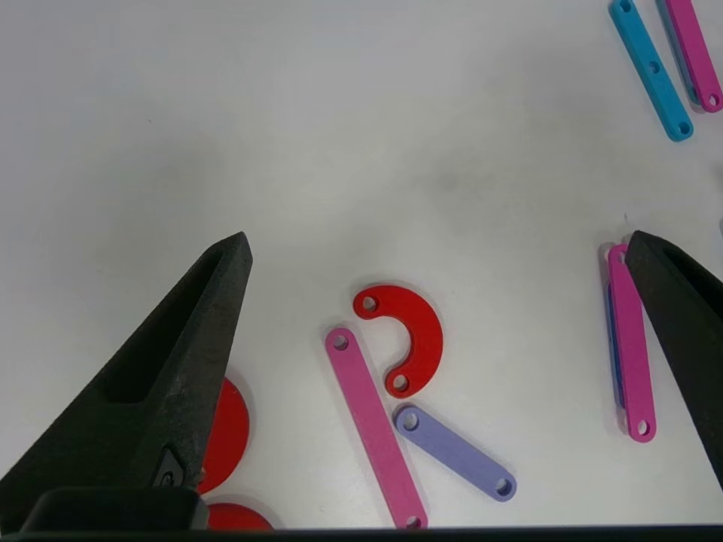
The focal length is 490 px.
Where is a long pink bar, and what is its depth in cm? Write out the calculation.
Position in the image: (624, 298)
Endpoints: (618, 244), (643, 442)
Span in the image = √((643 - 618)² + (442 - 244)²) = 200 px
True span ≈ 13.1 cm
Depth = focal length × true span / span in the image = 490 × 13.1 / 200 = 32.1 cm
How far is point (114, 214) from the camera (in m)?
0.272
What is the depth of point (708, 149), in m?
0.371
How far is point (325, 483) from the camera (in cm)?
27.6
